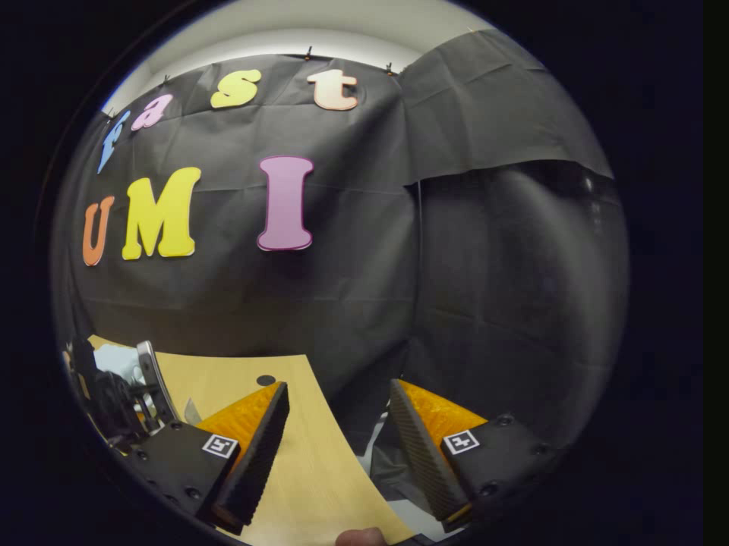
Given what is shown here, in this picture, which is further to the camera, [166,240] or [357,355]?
[357,355]

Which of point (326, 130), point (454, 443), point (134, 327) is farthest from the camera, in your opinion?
point (326, 130)

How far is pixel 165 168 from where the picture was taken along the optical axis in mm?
552

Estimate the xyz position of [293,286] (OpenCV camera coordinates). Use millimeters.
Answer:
(-217, 43, 746)

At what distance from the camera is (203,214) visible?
63.1cm

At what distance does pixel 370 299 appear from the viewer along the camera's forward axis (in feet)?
2.792

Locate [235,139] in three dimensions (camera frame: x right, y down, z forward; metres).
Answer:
(-0.405, -0.523, 0.640)

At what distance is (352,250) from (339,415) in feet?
2.459

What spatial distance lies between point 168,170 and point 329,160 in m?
0.550

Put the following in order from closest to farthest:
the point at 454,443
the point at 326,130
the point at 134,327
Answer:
the point at 454,443 → the point at 134,327 → the point at 326,130

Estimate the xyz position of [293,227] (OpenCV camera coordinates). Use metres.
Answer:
(-0.210, -0.163, 0.726)

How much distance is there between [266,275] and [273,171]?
1.226 feet

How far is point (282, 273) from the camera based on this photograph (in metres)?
0.731

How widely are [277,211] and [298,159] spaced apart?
214mm

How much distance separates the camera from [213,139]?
60.9 centimetres

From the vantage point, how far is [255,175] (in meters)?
0.679

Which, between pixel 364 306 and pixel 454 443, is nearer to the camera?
pixel 454 443

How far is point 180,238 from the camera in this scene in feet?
2.000

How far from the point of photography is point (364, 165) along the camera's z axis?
811 millimetres

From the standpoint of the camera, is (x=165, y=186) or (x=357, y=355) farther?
(x=357, y=355)

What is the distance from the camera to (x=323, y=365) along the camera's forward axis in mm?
807

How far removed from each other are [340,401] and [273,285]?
1.902 feet

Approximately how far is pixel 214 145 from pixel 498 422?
3.104ft
